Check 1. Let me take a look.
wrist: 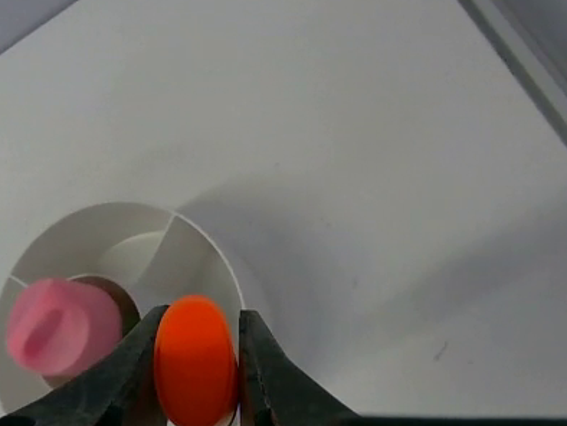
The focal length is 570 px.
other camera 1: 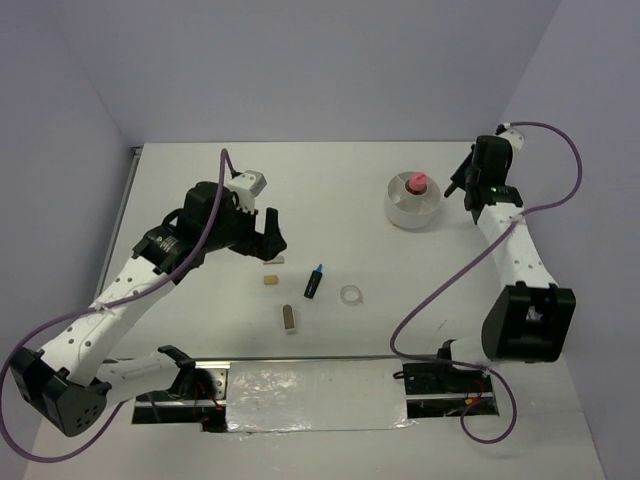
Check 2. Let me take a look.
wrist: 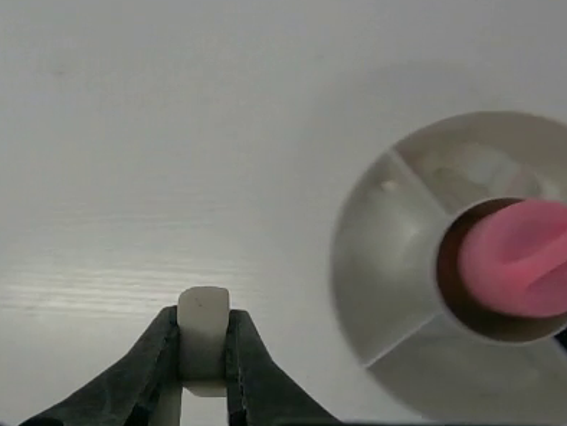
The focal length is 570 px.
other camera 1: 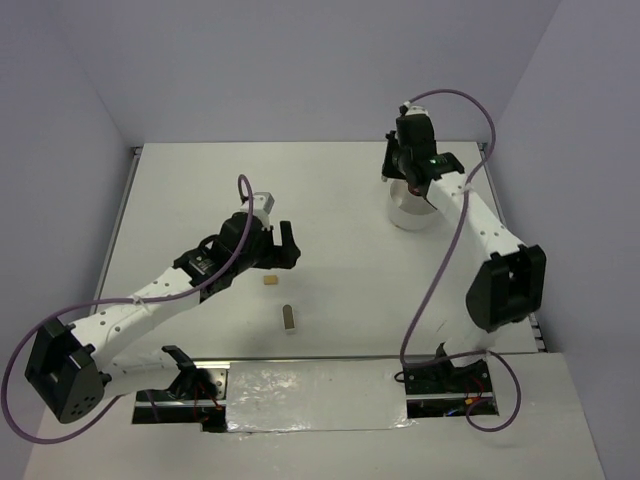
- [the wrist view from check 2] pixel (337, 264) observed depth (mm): 273
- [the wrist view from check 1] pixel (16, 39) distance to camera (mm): 455
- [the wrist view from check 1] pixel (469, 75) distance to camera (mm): 376
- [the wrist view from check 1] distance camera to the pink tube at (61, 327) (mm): 222
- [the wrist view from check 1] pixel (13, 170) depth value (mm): 426
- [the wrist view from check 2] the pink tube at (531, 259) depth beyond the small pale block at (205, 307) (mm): 61
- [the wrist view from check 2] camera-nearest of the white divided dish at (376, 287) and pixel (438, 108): white divided dish at (376, 287)
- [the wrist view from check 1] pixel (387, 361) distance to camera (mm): 343
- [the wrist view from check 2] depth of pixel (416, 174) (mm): 273
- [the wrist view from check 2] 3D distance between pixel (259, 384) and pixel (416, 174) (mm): 198
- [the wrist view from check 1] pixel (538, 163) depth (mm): 356
